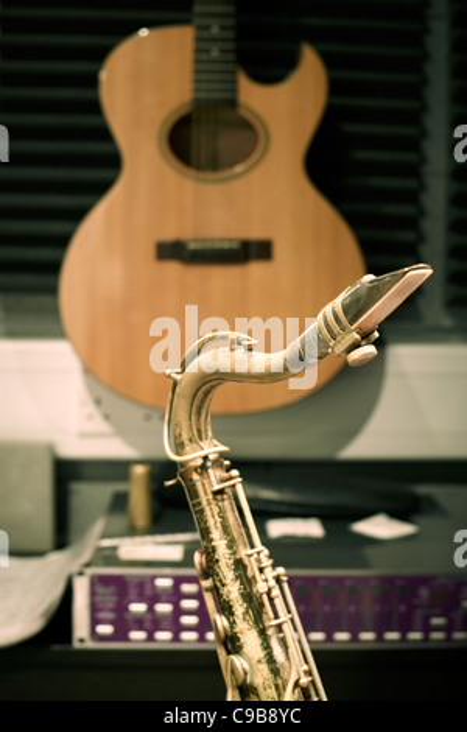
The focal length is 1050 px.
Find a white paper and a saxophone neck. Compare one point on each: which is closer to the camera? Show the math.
White paper: at (383, 527), depth ~ 138.0 cm
Saxophone neck: at (265, 368), depth ~ 93.1 cm
Comparison: 93.1 < 138.0
Closer: saxophone neck
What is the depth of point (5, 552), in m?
1.546
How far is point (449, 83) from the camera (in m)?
1.602
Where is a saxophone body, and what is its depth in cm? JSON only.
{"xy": [223, 496], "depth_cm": 102.4}
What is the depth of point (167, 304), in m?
1.452
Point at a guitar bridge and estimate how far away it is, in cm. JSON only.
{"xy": [214, 251], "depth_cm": 144.2}
